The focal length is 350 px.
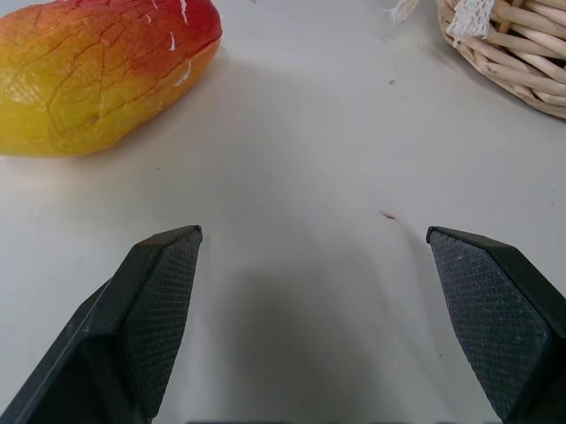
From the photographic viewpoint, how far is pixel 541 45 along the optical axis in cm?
16.4

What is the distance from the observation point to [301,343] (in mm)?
103

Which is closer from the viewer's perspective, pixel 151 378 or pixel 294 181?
pixel 151 378

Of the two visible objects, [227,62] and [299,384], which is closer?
[299,384]

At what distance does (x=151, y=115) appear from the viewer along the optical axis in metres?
0.13

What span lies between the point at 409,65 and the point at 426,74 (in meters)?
0.01

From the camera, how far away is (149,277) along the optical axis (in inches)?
2.66

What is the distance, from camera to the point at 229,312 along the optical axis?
0.345 feet

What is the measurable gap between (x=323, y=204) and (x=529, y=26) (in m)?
0.14

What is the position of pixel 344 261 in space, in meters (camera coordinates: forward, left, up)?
(0.120, -0.021, -0.016)

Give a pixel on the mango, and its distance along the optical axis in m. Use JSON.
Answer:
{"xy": [102, 70], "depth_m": 0.109}

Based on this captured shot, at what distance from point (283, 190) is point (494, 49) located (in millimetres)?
140

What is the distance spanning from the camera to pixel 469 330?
8.2cm

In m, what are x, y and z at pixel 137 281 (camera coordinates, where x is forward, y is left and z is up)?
(0.066, 0.028, -0.013)

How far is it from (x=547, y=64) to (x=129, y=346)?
208mm

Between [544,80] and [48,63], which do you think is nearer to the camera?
[48,63]

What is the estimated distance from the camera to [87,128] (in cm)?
11.2

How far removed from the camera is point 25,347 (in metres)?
0.10
